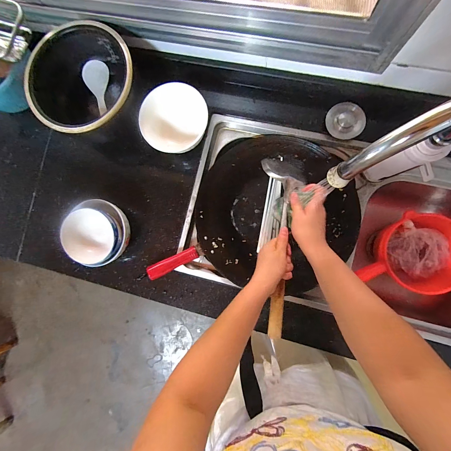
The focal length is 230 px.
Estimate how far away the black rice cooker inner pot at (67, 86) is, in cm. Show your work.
Endpoints: (78, 20), (78, 133)
Physical span ≈ 26.4 cm
Apparent span = 133 - 20 = 113 px
Distance from the camera = focal length · physical span / apparent span = 230 · 26.4 / 113 = 53.7 cm
